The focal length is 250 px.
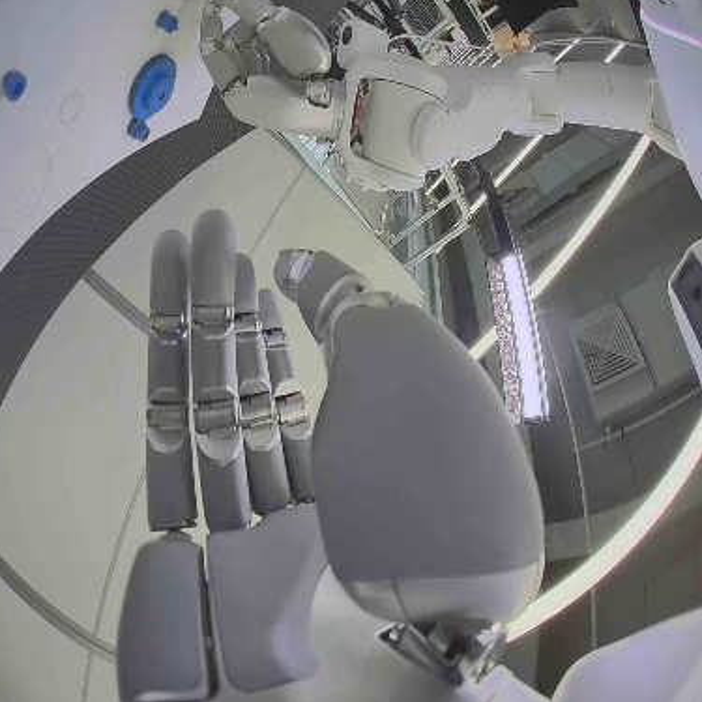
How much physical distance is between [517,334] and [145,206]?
32.34 inches

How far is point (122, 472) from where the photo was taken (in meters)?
0.797

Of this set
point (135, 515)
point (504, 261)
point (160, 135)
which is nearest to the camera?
point (160, 135)

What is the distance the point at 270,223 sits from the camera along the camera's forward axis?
3.986ft

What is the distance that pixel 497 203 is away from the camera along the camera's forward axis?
2.048 ft

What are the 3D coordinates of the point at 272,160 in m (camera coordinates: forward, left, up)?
(1.220, 0.431, 0.863)

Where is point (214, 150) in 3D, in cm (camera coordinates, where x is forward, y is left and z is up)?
(45.8, 30.9, 37.3)

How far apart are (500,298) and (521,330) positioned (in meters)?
0.090

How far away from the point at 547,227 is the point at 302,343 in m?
3.015

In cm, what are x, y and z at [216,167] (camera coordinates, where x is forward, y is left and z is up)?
(106.2, 68.9, 77.0)

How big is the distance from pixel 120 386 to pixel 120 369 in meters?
0.061

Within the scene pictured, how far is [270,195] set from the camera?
3.991 feet

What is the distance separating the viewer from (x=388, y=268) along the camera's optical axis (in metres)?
1.554

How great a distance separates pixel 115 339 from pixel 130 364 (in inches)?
4.56

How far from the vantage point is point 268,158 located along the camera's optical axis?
1.210 m

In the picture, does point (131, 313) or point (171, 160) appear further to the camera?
point (131, 313)

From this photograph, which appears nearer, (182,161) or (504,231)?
(182,161)

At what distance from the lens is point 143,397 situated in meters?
0.902

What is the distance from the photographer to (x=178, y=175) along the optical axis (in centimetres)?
37.4

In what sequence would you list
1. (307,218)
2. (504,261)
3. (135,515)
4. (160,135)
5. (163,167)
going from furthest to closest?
(307,218) → (135,515) → (504,261) → (163,167) → (160,135)

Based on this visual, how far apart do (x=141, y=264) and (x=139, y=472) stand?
77.9cm

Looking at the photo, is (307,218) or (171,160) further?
(307,218)

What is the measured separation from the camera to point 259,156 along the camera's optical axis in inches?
46.48
